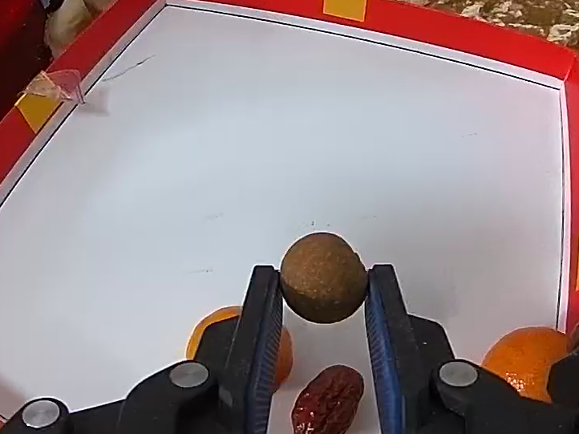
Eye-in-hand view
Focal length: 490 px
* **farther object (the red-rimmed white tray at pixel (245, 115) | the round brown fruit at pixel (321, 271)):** The red-rimmed white tray
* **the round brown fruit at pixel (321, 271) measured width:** 2.0 cm
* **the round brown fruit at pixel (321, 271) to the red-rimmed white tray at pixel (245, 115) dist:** 14.3 cm
